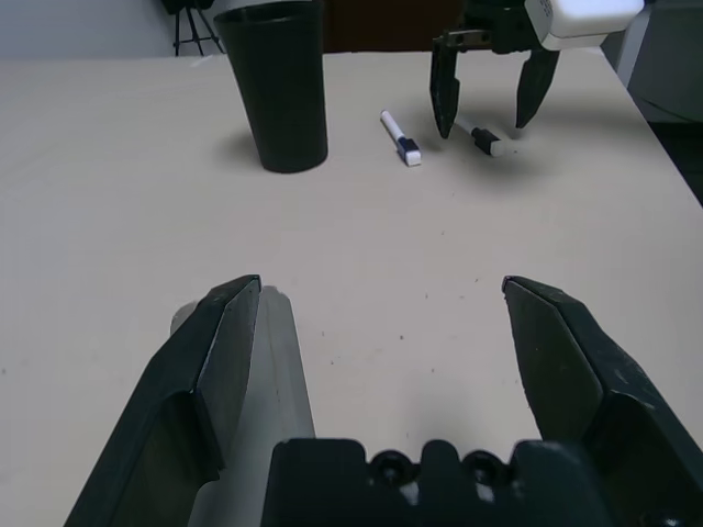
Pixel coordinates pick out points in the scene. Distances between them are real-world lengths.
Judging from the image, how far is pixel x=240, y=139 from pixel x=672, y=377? 389 mm
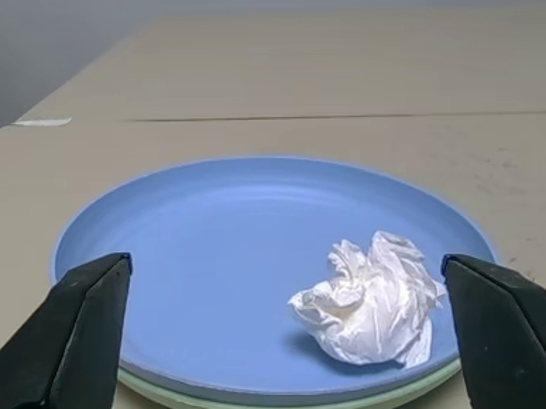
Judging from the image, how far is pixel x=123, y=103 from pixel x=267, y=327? 394 mm
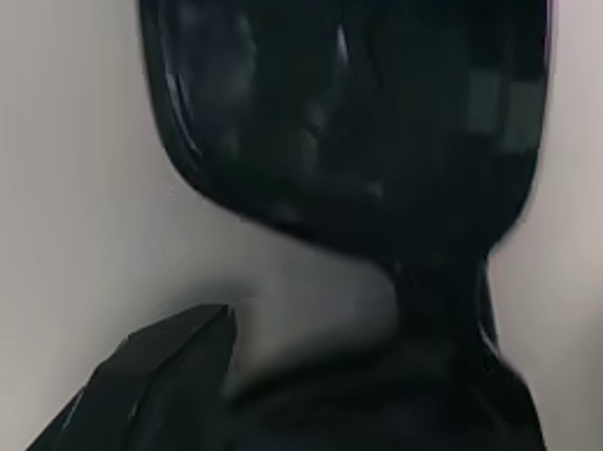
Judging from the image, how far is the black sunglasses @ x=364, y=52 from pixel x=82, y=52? 38 mm
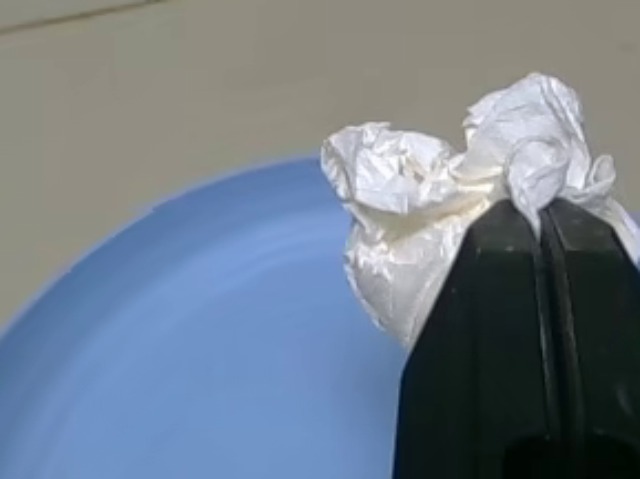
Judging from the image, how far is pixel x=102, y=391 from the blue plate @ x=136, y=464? 23 mm
